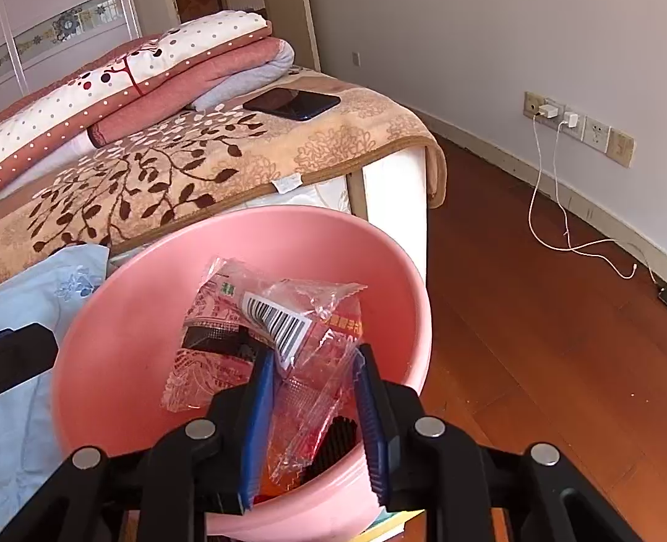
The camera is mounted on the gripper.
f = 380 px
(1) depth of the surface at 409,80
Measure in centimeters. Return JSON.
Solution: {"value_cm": 162.2}
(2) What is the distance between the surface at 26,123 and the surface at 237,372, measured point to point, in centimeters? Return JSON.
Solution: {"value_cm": 63.7}
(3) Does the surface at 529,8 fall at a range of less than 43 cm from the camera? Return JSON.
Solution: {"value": false}
